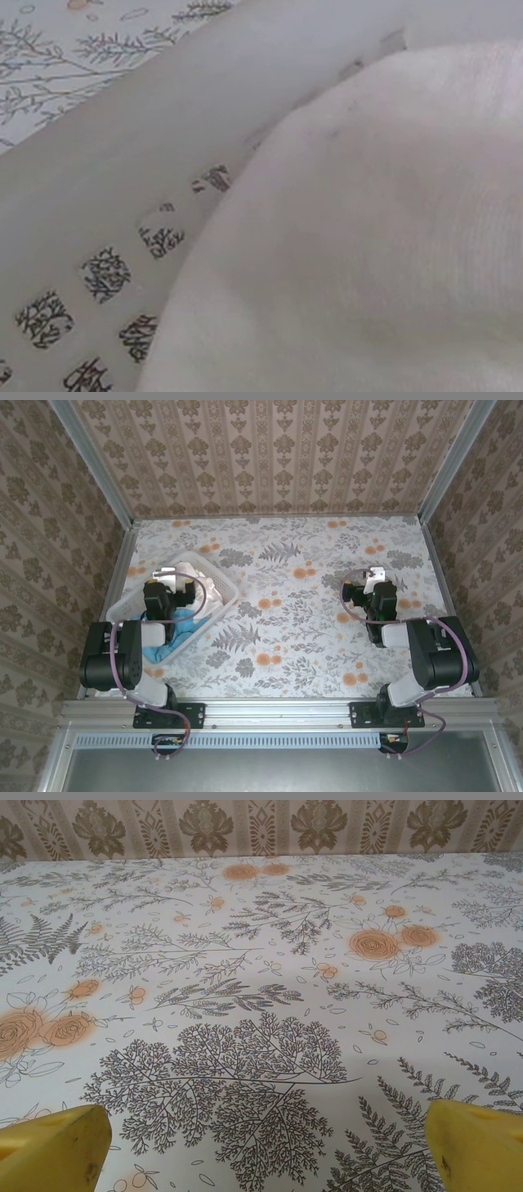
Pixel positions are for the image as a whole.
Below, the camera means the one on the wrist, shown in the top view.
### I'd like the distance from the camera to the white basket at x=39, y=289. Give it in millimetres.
Approximately 102 millimetres.

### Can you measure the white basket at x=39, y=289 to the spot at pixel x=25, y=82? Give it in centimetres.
Somewhere around 20.5 centimetres.

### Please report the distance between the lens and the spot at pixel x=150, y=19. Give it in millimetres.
It's 305 millimetres away.

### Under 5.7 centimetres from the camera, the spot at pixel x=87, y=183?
no

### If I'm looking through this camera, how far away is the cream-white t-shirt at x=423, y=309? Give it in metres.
The depth is 0.095 metres.

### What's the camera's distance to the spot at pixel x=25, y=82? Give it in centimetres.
The depth is 28.9 centimetres.

